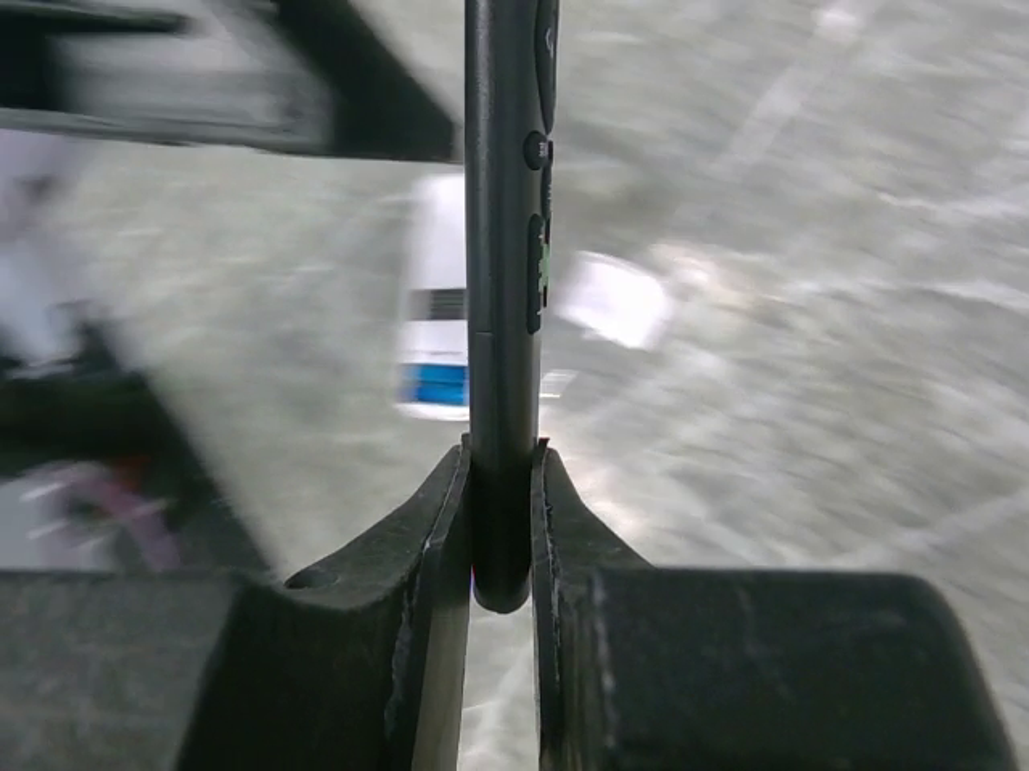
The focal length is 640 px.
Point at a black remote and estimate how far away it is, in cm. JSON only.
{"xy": [508, 32], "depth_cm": 9.4}
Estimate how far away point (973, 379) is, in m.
0.24
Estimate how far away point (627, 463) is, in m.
0.30
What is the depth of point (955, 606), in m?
0.24
